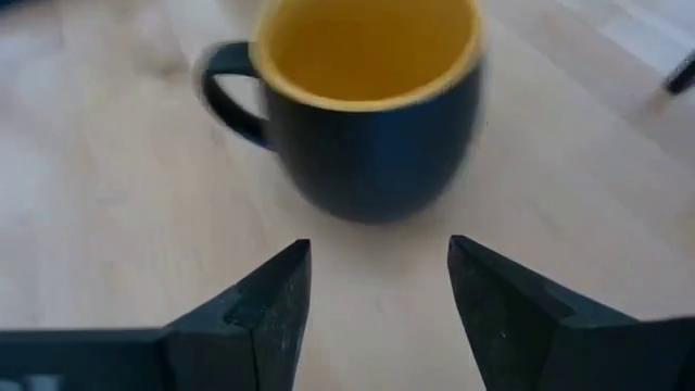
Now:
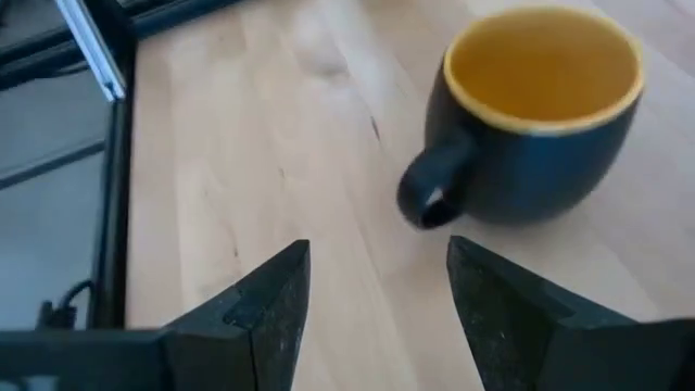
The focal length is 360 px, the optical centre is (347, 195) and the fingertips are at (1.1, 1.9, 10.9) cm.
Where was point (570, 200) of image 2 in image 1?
[438, 184]
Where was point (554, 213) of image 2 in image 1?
[426, 201]
